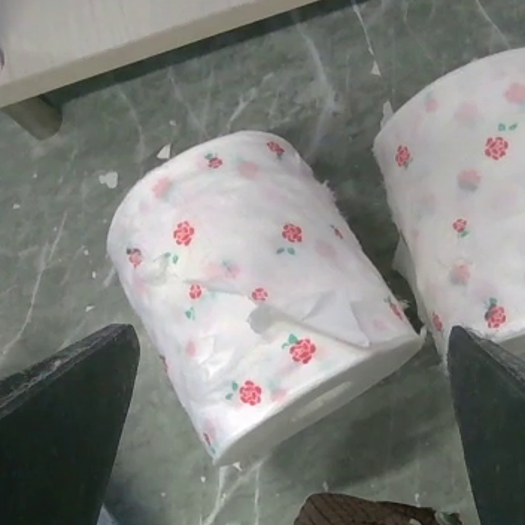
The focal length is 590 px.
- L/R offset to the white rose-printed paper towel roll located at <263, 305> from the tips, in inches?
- 0.8 in left
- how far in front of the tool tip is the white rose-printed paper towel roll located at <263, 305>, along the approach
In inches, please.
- 1.9 in
